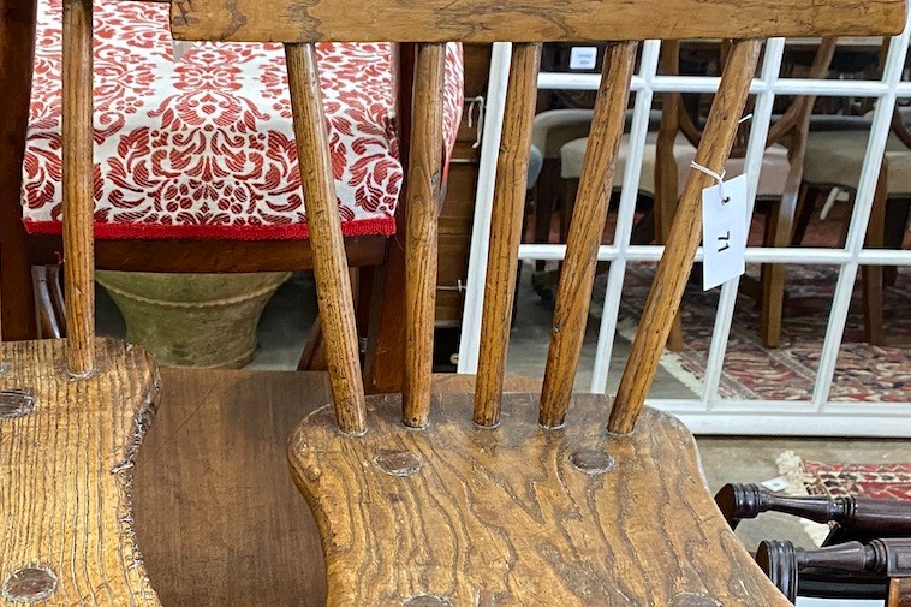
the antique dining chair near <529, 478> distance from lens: 4.0 feet.
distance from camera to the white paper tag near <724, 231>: 4.1 feet.
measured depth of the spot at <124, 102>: 4.8 feet.
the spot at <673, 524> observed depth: 3.9 feet.
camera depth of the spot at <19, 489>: 3.9 feet.
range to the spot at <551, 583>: 3.7 feet.
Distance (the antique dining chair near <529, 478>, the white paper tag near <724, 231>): 0.6 feet.
